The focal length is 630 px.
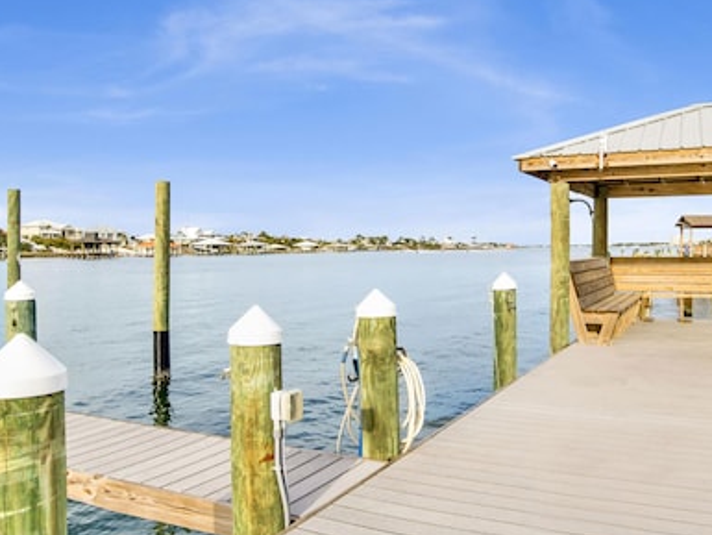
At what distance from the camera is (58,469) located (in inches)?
109

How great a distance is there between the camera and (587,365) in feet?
26.7

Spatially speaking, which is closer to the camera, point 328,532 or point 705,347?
point 328,532

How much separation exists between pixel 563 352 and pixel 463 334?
53.4 ft

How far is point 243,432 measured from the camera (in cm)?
397

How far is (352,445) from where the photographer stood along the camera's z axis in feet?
36.4

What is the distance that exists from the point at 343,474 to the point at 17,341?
3.00m

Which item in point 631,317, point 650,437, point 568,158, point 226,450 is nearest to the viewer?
point 650,437

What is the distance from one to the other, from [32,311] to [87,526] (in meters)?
2.79

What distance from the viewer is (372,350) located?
17.0ft

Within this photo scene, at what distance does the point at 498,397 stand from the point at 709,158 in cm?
468

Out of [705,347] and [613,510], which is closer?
[613,510]

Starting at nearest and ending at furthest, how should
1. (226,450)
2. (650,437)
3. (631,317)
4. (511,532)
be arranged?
(511,532), (650,437), (226,450), (631,317)

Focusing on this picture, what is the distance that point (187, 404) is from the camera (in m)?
14.3

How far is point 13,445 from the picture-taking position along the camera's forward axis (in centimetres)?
263

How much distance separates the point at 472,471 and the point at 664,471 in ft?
4.42

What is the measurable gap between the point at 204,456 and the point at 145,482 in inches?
29.5

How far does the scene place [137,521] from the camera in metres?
8.27

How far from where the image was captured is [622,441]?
16.5 ft

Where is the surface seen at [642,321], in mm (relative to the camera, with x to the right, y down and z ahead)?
(6019, 1129, 12795)

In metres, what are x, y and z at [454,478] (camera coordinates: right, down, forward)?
(0.68, 1.45, 4.33)

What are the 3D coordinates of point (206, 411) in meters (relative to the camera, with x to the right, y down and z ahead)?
(-3.07, 3.00, 13.50)
